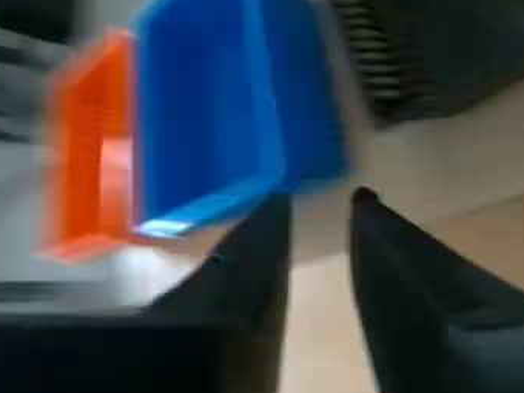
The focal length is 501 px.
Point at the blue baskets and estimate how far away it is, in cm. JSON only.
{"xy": [230, 80], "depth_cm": 34.0}
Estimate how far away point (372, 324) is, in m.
0.081
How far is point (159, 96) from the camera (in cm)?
32.6
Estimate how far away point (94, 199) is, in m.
0.414
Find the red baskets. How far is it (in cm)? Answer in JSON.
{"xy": [91, 142], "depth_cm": 42.8}
